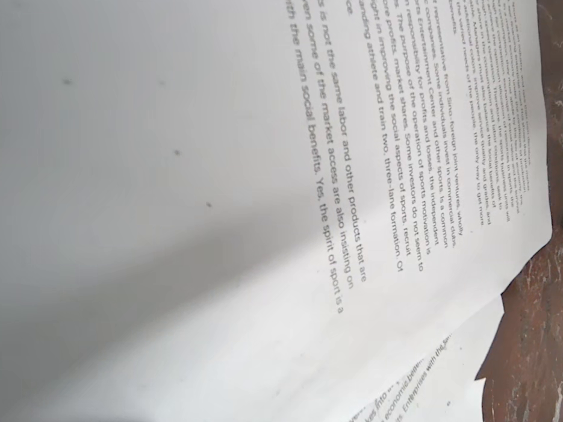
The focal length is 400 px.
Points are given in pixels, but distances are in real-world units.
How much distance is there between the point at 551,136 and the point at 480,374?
0.16 m

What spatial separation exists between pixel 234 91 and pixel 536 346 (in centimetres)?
24.1

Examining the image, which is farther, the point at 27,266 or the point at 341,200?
the point at 341,200

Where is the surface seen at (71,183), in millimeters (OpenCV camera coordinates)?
(-41, -5, 94)

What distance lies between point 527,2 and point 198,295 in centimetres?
24.2

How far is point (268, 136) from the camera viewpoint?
0.396 ft

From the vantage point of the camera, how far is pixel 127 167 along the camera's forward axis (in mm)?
100

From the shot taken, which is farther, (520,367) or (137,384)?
(520,367)

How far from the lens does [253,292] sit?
0.12 m

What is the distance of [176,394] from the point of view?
105 mm

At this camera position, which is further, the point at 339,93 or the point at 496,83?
the point at 496,83

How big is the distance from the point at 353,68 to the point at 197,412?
0.11 meters

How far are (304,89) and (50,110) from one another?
65mm

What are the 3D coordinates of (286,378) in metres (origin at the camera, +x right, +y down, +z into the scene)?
(0.002, 0.048, 0.123)

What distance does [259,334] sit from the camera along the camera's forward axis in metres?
0.12

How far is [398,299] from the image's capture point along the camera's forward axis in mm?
153

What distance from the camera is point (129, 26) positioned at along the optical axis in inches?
3.98

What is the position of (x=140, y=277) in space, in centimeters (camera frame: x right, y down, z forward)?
(-3.1, 1.5, 10.1)

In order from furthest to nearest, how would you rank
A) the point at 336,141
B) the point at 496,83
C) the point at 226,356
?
the point at 496,83 → the point at 336,141 → the point at 226,356

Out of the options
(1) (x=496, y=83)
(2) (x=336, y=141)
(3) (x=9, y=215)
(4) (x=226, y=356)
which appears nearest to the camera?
(3) (x=9, y=215)

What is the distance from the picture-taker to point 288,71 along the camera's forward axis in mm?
125

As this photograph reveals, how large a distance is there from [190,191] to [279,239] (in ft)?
0.09

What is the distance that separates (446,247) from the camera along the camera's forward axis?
17.2 centimetres
